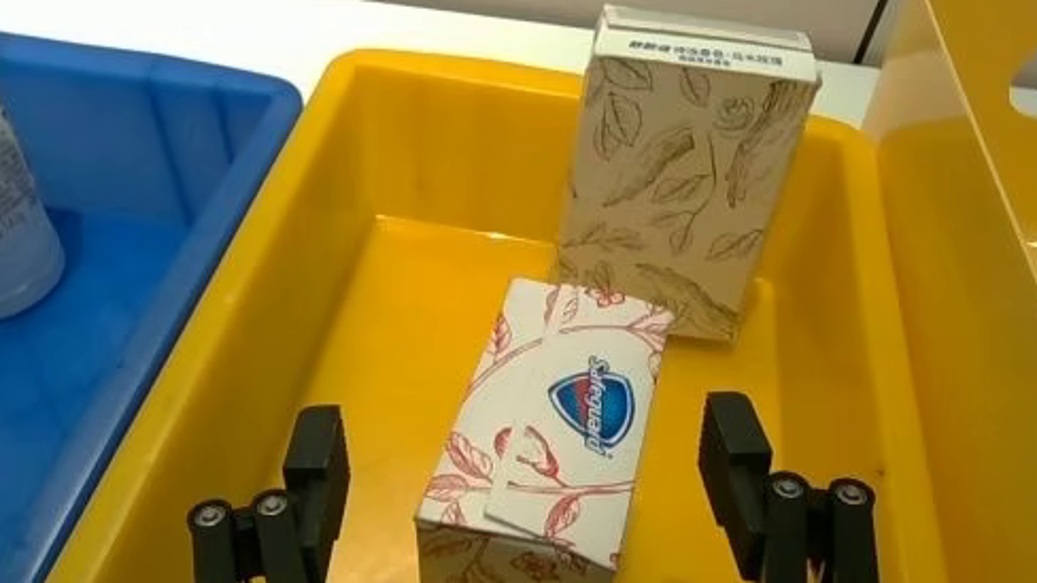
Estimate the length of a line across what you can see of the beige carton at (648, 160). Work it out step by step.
Real span ≈ 6.3 cm
Endpoints: (576, 141), (779, 195)
Apparent span = √((779 - 576)² + (195 - 141)²) = 210 px
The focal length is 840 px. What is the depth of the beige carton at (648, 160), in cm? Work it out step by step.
Depth = focal length · real span / apparent span = 840 · 6.3 / 210 = 25.2 cm
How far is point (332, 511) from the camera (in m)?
0.161
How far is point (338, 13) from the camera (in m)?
0.436
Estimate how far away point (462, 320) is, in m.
0.299
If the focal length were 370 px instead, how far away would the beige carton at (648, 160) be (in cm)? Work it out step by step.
Depth = focal length · real span / apparent span = 370 · 6.3 / 210 = 11.1 cm
